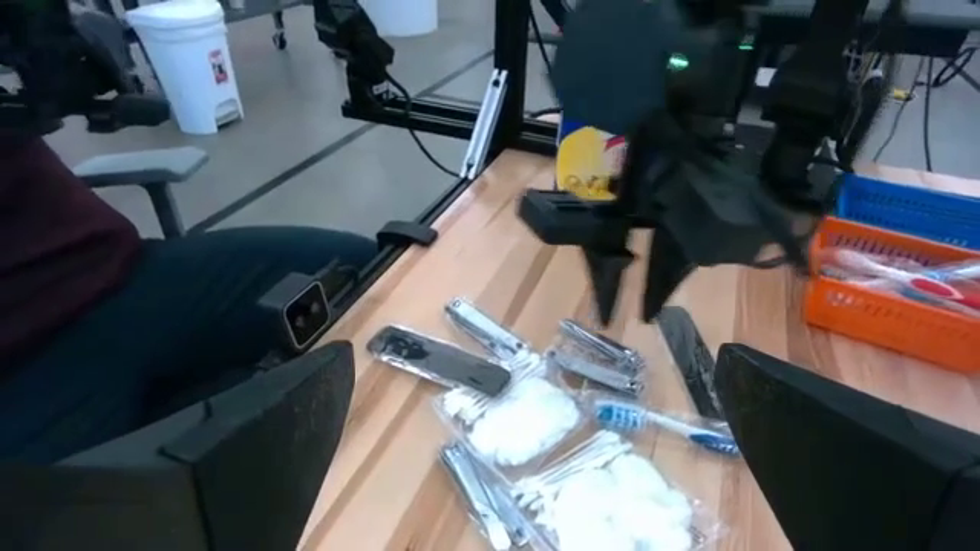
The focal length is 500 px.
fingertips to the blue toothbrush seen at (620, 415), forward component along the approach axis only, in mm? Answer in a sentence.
Along the tool axis, the blue toothbrush seen at (620, 415) sits beyond the tool tip by 197 mm.
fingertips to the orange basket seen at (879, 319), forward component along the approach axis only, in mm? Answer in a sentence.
Along the tool axis, the orange basket seen at (879, 319) sits beyond the tool tip by 269 mm.
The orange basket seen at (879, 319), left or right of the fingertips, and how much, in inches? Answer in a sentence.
The lateral move that lines the hand up with the orange basket seen at (879, 319) is 12 in to the right.
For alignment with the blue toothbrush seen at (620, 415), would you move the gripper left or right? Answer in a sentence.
Measured against the claw, the blue toothbrush seen at (620, 415) lies right.
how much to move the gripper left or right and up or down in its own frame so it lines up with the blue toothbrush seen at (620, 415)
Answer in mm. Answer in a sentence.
In the end effector's frame, pointing the fingers straight at the blue toothbrush seen at (620, 415) calls for a shift of 81 mm to the right and 158 mm down.
